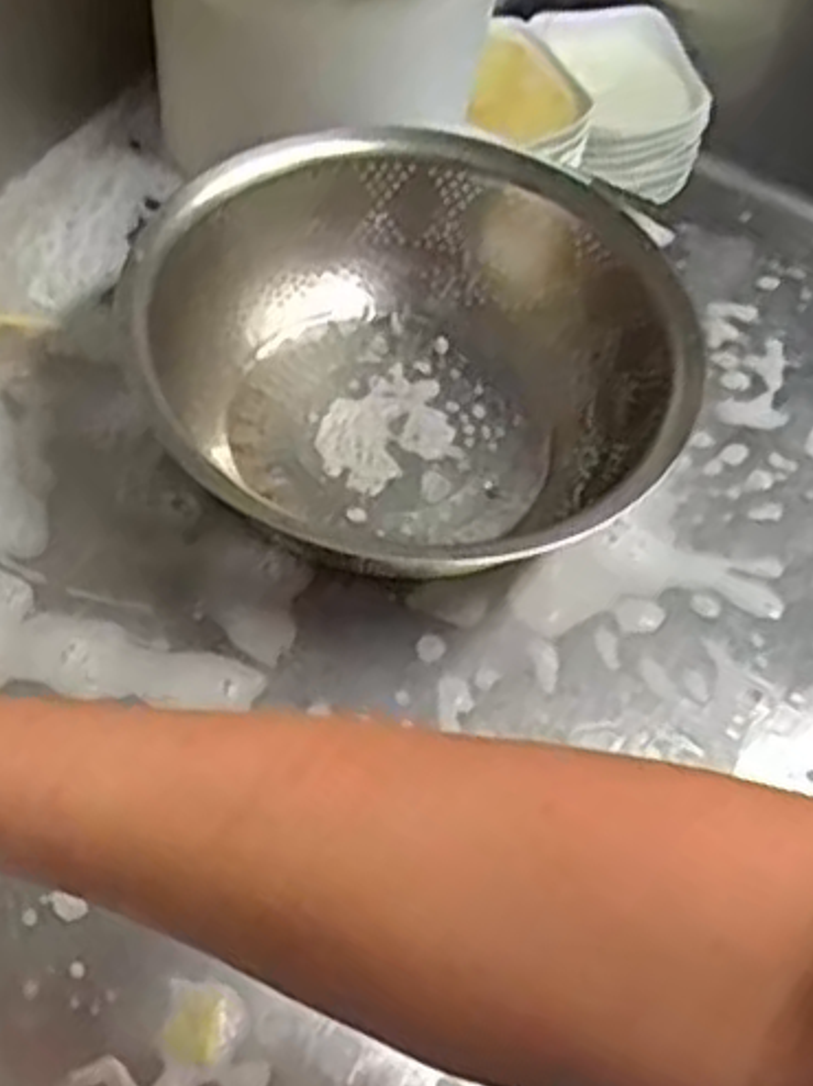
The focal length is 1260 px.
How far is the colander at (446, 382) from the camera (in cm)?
63.5
